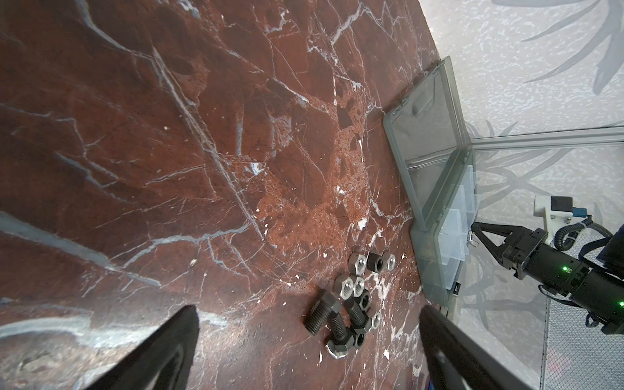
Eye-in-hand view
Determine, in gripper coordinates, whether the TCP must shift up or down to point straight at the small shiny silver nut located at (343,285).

Down.

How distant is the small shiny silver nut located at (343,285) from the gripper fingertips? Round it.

18 cm.

